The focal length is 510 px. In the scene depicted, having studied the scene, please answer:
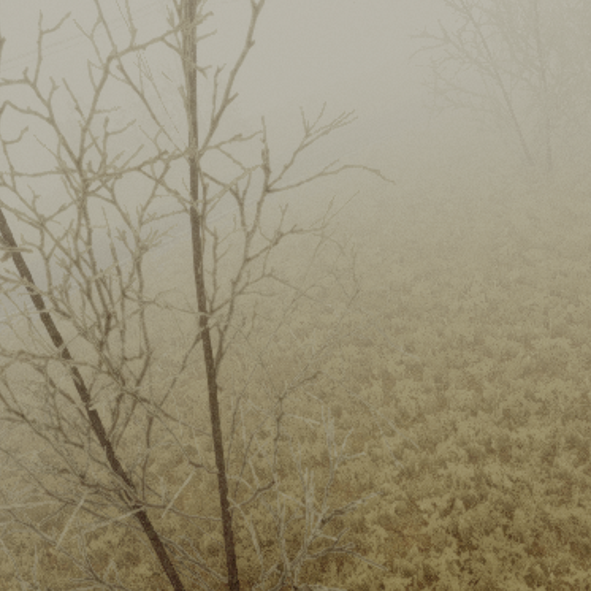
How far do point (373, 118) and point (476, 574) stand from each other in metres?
34.4

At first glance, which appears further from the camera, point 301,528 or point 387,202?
point 387,202

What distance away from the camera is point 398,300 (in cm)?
1407

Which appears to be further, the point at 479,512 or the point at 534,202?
the point at 534,202

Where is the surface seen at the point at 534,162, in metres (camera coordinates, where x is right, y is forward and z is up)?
(8.61, 19.32, 4.95)

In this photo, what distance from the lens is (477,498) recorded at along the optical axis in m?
8.28

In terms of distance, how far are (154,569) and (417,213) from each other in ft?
47.2

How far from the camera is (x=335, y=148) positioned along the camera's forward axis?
1234 inches

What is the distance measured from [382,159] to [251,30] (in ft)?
73.1

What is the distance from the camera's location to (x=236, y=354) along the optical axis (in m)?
13.8

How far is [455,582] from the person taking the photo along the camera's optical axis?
22.9 ft

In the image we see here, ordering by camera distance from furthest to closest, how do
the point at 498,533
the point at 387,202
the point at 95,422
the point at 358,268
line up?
1. the point at 387,202
2. the point at 358,268
3. the point at 498,533
4. the point at 95,422

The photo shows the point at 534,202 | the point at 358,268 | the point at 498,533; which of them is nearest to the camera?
the point at 498,533

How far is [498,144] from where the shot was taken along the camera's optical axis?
23715 mm

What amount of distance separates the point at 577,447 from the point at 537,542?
1969 mm

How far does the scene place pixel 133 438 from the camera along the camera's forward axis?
11.4m

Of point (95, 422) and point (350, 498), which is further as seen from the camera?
point (350, 498)

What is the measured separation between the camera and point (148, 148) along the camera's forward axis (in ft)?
113

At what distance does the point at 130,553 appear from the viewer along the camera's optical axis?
8.87 metres

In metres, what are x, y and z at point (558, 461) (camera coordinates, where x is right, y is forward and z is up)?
(4.00, 8.52, -2.52)

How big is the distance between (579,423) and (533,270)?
17.0ft
